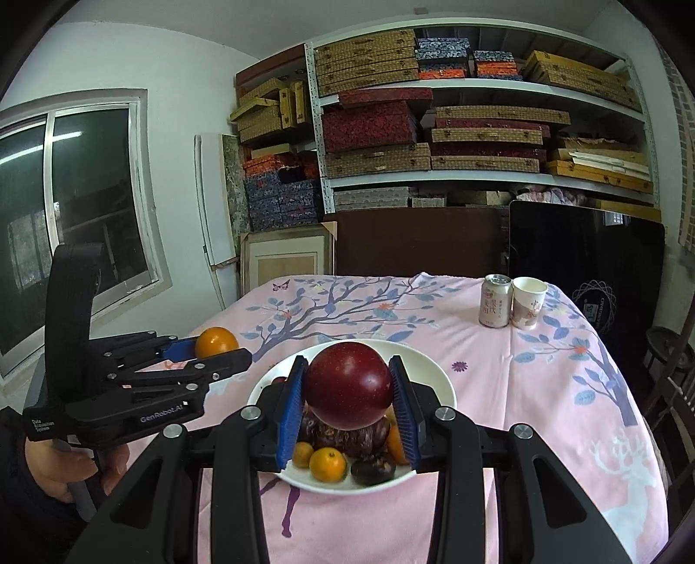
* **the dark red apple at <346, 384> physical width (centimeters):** 3.6
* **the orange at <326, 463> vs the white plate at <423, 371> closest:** orange
